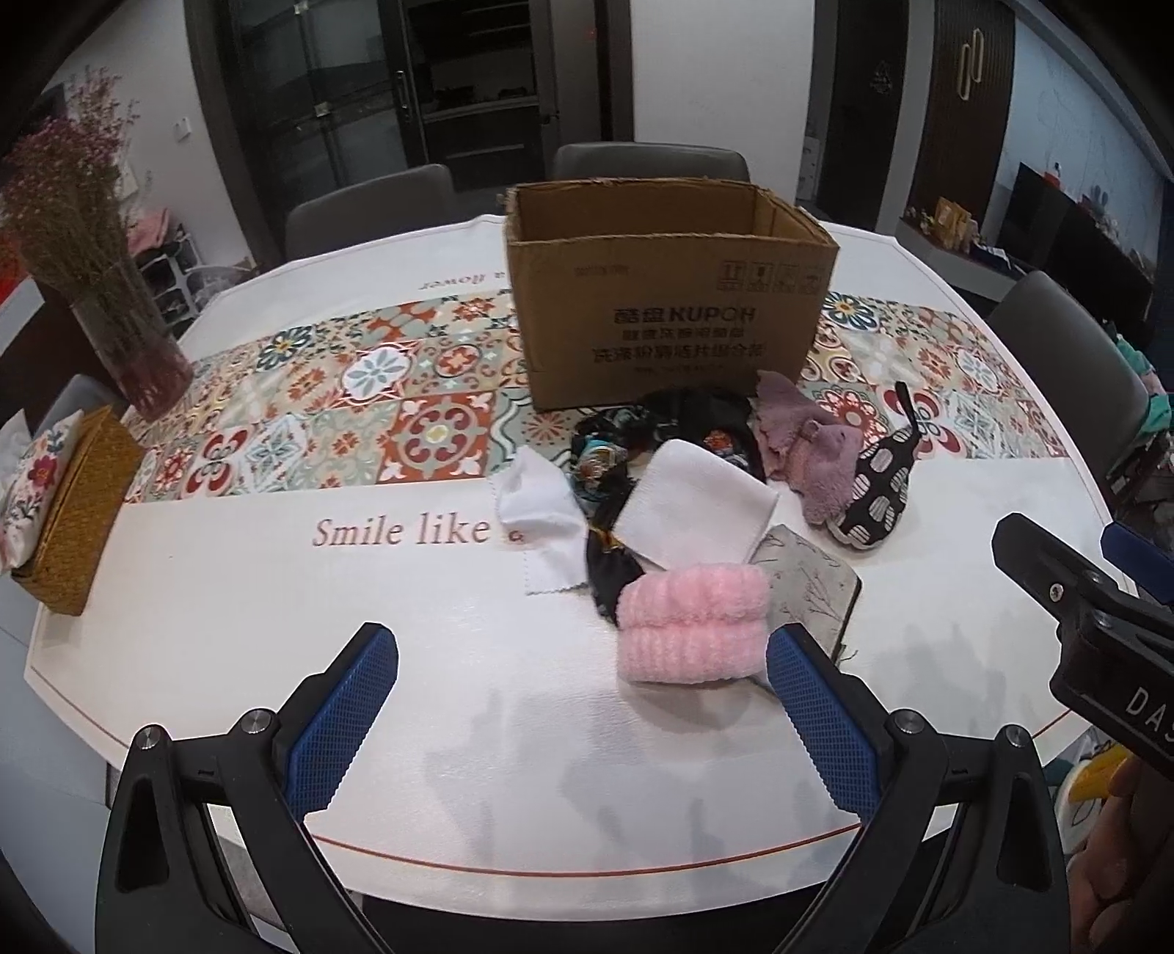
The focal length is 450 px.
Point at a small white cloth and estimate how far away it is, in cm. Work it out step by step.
Position in the image: (695, 508)
Edge pixels: (638, 483), (755, 548)
Apparent size = √((755 − 638)² + (548 − 483)²) = 134 px
Real size ≈ 8.4 cm
Depth = focal length × real size / apparent size = 450 × 8.4 / 134 = 28.2 cm
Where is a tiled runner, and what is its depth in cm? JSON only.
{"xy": [409, 392], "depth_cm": 40.2}
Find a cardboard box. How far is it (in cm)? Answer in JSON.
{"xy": [646, 286], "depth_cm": 27.5}
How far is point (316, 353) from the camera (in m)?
0.467
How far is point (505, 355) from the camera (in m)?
0.423
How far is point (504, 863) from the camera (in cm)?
18.5
